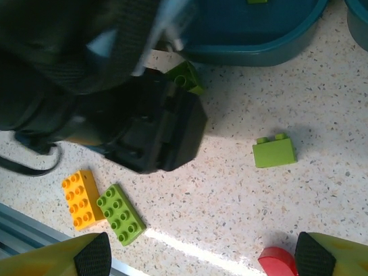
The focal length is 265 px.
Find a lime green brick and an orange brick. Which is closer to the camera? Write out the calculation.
Lime green brick: pixel (273, 150), depth ≈ 21.4 cm
Orange brick: pixel (81, 197), depth ≈ 30.3 cm
Comparison: 21.4 < 30.3
Closer: lime green brick
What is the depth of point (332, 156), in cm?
22.5
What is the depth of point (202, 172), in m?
0.27
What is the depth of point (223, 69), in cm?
27.0
